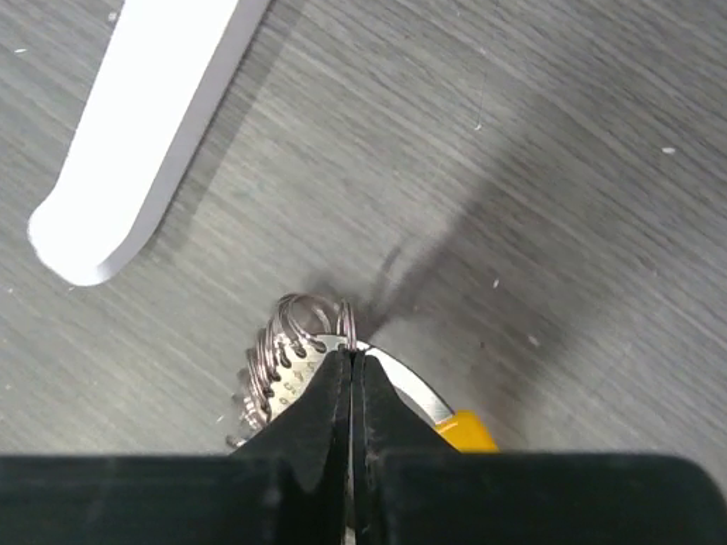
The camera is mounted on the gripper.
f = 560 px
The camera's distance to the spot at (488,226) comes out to one hundred sixty-five millimetres.
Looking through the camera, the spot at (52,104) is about two hundred one millimetres away.
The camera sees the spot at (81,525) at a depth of thirty-one millimetres.
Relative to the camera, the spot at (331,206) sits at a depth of one hundred seventy-eight millimetres.
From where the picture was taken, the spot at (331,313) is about one hundred eighty-one millimetres away.
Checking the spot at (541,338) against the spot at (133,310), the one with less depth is the spot at (541,338).
